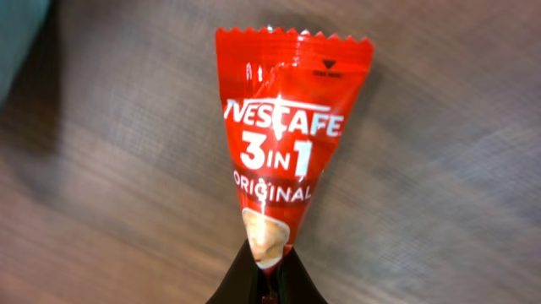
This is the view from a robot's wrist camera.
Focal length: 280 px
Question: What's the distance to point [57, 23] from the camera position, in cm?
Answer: 7.4

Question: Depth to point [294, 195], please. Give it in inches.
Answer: 2.6

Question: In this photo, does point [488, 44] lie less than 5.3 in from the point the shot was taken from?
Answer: Yes

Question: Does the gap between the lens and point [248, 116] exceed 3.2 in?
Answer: No

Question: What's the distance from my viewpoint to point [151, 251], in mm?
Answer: 106

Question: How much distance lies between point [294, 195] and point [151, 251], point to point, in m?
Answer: 0.071

